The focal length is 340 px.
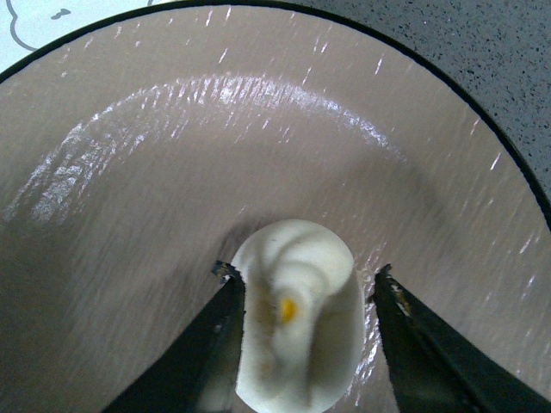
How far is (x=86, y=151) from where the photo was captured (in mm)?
131

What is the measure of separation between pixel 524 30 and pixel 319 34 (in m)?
0.153

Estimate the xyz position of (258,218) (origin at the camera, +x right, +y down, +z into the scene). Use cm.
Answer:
(-0.6, 0.2, 13.2)

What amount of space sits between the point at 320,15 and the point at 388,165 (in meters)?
0.064

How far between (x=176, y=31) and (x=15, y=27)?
0.369 feet

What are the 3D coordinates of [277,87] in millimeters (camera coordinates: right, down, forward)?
(1, -51, 140)

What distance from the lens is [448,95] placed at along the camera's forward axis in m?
0.128

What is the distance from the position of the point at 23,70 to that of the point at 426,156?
14.7 cm

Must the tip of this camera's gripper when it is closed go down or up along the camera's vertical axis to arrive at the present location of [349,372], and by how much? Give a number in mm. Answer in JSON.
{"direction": "down", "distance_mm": 23}

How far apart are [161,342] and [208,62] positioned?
0.106m

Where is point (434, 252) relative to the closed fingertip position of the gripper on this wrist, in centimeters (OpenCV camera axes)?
(4.9, -0.7, 2.2)

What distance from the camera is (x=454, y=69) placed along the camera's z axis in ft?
0.621

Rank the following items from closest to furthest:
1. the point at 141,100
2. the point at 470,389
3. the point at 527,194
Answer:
the point at 470,389, the point at 527,194, the point at 141,100

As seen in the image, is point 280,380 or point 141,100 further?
point 141,100

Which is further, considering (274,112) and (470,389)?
(274,112)

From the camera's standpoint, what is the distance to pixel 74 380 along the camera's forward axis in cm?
11.0

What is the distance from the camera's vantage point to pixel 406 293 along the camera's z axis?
0.085 metres

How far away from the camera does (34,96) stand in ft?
0.394

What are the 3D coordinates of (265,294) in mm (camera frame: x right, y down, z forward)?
(-3, 23, 94)

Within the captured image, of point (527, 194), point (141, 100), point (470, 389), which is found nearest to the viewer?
point (470, 389)

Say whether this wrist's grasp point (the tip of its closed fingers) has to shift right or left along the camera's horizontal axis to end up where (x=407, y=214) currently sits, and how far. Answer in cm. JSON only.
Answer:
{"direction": "right", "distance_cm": 4.1}

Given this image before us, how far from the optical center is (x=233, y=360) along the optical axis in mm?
81

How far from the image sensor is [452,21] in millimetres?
202

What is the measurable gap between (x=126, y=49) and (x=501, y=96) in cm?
18.7

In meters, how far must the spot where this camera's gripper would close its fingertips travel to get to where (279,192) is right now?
0.045

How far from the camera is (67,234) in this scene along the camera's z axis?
0.415 ft

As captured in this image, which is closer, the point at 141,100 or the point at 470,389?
the point at 470,389
